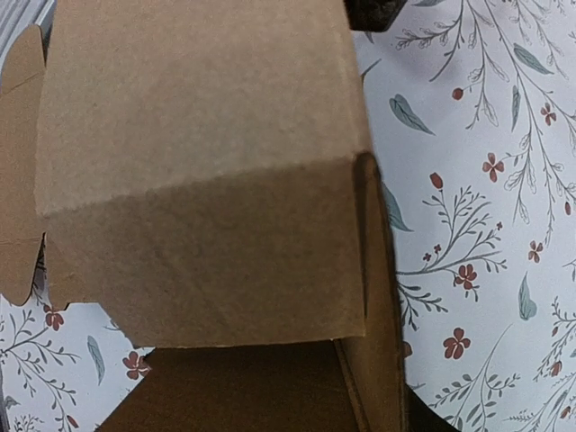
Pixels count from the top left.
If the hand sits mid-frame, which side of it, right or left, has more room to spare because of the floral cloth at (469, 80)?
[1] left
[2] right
[1]
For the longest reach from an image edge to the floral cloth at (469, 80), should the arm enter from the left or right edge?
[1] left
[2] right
[1]
